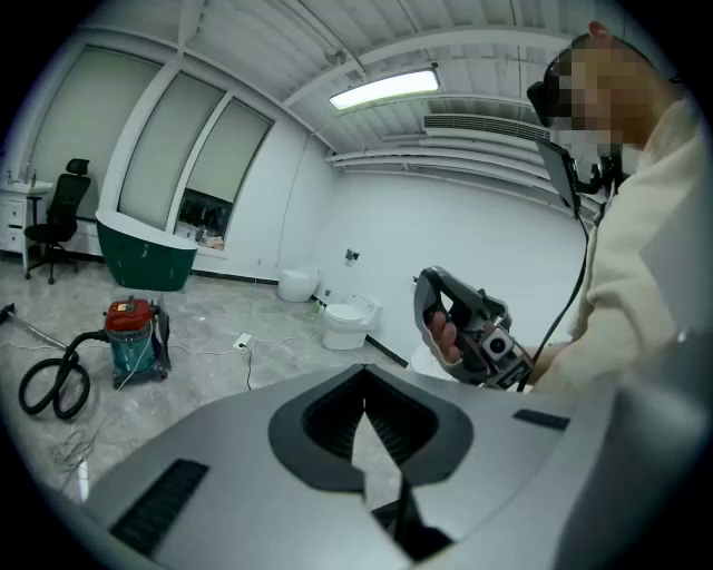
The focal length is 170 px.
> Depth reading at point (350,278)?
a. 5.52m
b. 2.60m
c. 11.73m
b. 2.60m
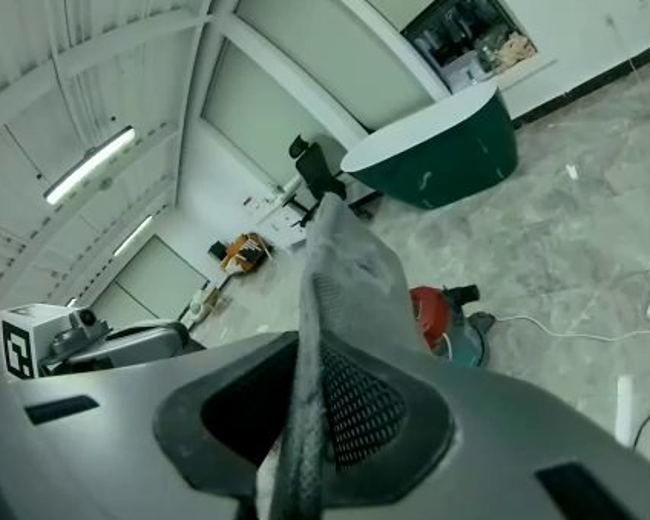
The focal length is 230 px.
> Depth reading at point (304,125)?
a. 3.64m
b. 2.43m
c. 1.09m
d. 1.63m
b. 2.43m
